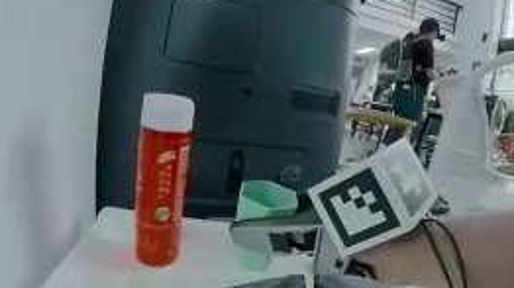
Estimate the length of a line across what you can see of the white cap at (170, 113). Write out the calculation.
Real size ≈ 5.6 cm
Endpoints: (142, 113), (193, 113)
Apparent size = 193 - 142 = 51 px
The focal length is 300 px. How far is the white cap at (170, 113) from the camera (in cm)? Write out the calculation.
Depth = focal length * real size / apparent size = 300 * 5.6 / 51 = 32.9 cm
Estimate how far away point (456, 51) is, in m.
6.380
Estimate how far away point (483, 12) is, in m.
5.661
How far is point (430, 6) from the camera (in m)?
6.067
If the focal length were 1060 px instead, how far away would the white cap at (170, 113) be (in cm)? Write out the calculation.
Depth = focal length * real size / apparent size = 1060 * 5.6 / 51 = 116.4 cm
